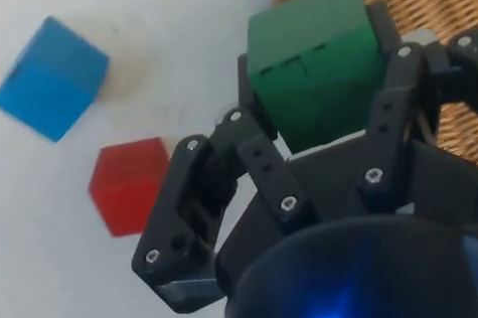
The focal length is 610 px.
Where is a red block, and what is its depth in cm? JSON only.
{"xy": [130, 170], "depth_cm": 44.0}
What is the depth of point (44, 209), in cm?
51.4
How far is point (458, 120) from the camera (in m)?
0.417
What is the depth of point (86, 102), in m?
0.387
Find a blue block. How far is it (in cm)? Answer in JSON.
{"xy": [56, 75], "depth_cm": 37.5}
